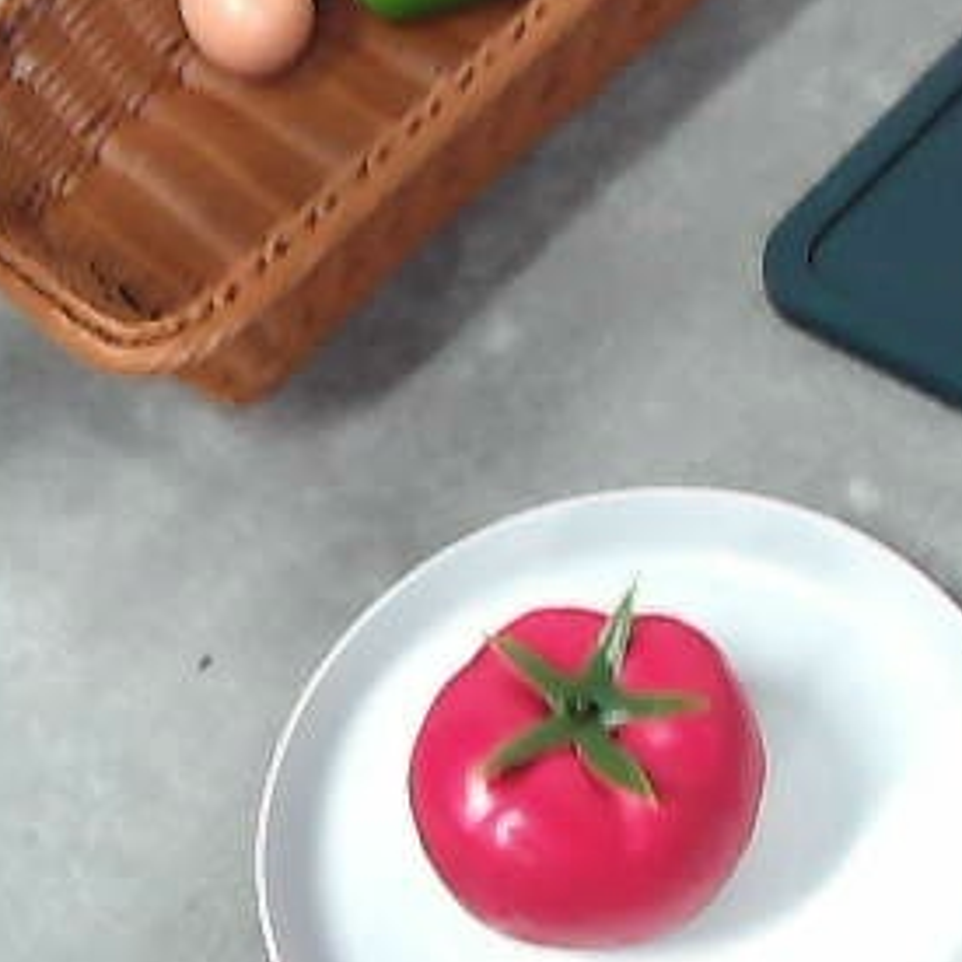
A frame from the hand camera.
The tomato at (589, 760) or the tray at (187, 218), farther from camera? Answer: The tray.
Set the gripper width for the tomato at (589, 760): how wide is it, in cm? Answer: About 7.7 centimeters, judging by the image.
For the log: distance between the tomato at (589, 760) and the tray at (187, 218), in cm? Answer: Straight line: 29.2 centimeters.
